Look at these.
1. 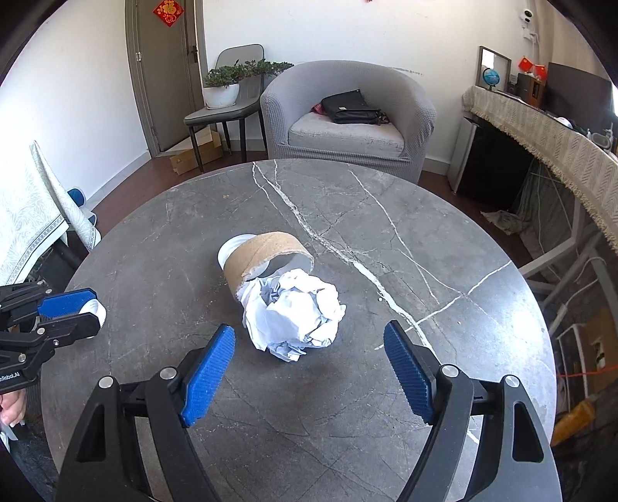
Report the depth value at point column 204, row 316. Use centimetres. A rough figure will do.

15

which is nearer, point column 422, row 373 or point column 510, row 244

point column 422, row 373

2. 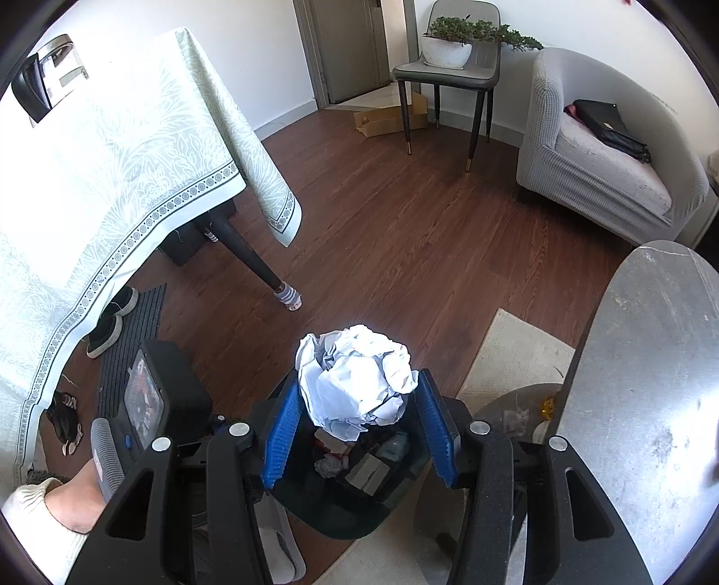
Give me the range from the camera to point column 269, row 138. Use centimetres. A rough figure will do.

155

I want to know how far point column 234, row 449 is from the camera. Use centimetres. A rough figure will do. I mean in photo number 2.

6

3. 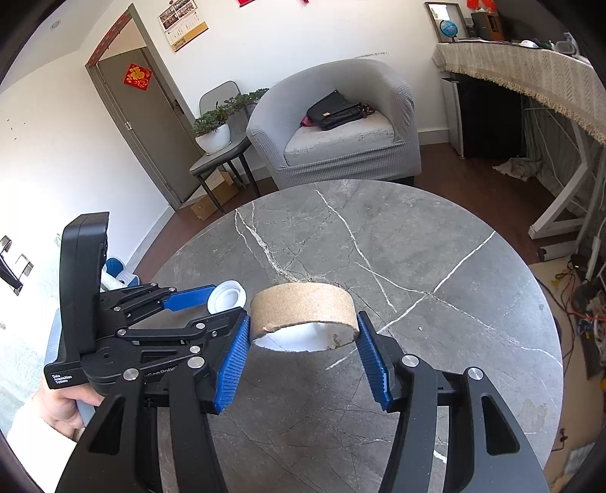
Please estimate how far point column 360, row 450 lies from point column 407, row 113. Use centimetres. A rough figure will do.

95

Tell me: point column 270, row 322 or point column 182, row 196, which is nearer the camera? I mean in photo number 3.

point column 270, row 322

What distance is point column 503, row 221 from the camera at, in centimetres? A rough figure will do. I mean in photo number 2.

86

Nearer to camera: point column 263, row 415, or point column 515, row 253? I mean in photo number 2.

point column 263, row 415

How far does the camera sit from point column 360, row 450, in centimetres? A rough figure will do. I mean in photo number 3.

10

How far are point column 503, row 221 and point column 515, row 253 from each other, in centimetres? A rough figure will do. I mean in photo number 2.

15

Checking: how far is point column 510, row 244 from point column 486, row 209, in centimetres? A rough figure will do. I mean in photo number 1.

30

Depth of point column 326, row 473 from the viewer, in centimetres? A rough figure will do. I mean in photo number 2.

50

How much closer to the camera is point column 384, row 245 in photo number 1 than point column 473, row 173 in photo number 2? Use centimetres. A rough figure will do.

84

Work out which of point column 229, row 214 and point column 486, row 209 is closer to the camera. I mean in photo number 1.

point column 229, row 214

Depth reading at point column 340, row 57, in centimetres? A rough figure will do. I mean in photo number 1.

101

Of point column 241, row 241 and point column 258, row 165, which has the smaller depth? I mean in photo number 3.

point column 241, row 241

